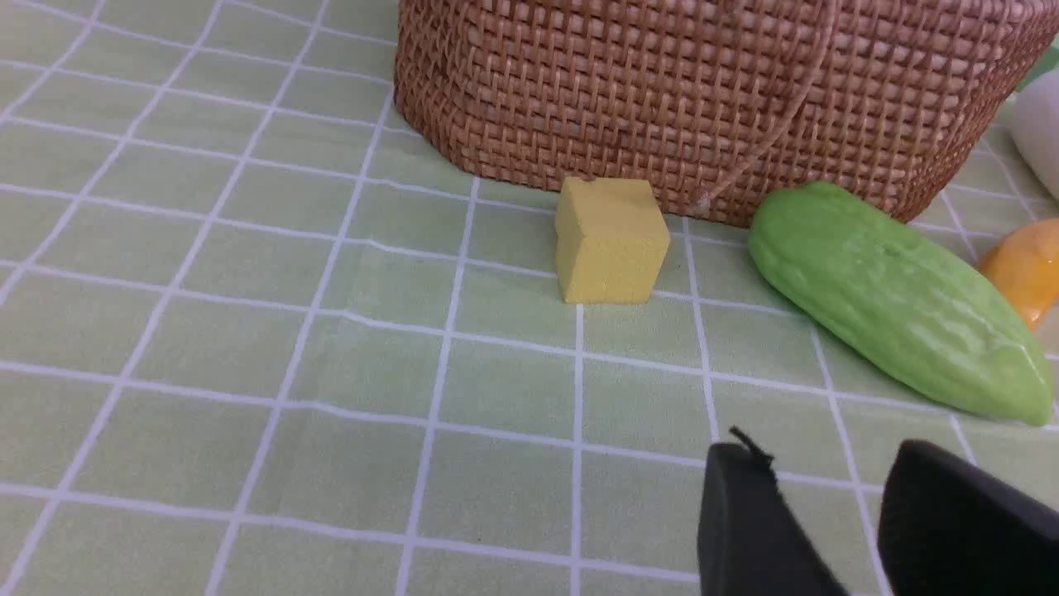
- Does the yellow block at column 612, row 247 fit in 2 cm of space side to side?
Options: No | Yes
- No
- Work out how far the yellow block at column 612, row 247 is from the camera's viewpoint.
Options: 50.9 cm | 96.0 cm | 27.0 cm
- 27.0 cm
